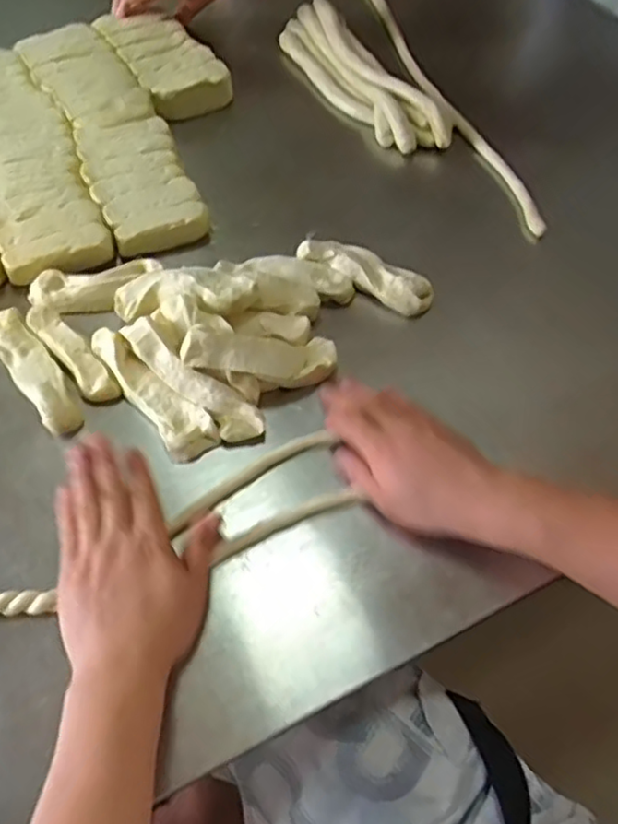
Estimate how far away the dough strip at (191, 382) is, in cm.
57.2
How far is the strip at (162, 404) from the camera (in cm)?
57.2
